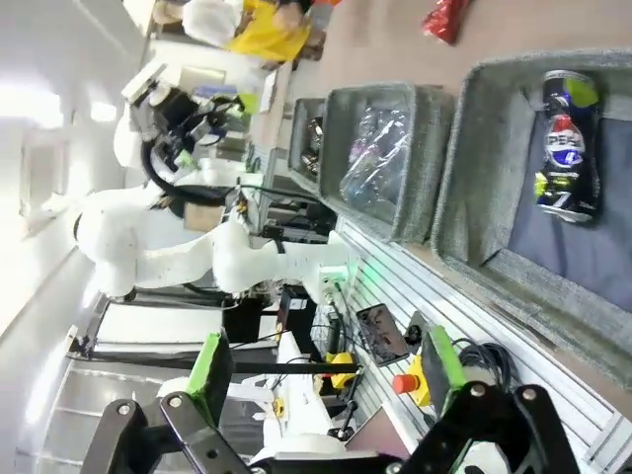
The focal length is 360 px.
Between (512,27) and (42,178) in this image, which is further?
(42,178)

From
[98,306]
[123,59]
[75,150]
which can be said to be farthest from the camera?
[123,59]

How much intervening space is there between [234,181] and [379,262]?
65.96 inches

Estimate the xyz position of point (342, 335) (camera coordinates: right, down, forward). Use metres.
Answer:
(0.074, 0.260, 1.005)

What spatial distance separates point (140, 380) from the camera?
2.94 metres

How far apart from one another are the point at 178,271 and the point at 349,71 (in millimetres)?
651

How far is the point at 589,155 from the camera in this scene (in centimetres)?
23.6

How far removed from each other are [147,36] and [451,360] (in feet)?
19.33

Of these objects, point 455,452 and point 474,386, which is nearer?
point 455,452

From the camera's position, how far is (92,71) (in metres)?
2.93

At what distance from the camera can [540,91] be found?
0.31 m

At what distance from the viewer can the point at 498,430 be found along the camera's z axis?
0.282 ft

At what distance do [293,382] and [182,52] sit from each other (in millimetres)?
4992

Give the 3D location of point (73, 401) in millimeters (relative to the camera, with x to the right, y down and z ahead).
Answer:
(-2027, 1304, 2281)

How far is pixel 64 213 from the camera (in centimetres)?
276.5

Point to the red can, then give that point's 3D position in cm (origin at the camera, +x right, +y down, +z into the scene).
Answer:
[446, 19], at (19.1, -33.1, 42.5)

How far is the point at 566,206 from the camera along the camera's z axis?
24.4 cm

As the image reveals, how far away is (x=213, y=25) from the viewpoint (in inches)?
81.22

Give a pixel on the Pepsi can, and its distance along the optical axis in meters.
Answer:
(571,147), 0.239 meters
